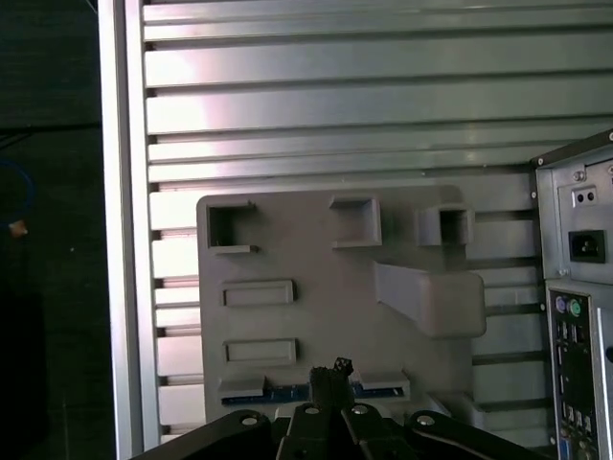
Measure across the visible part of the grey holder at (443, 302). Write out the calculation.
True span ≈ 2.8 cm
Edges: (426, 334), (432, 273)
Apparent span = √((432 - 426)² + (334 - 273)²) = 61 px
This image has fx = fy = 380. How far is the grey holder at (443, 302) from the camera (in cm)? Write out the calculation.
Depth = focal length · true span / apparent span = 380 · 2.8 / 61 = 17.4 cm
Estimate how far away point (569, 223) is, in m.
0.294
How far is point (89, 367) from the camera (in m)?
1.097
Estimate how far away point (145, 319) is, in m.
0.308
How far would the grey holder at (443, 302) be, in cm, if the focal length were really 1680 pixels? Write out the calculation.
Depth = focal length · true span / apparent span = 1680 · 2.8 / 61 = 77.1 cm
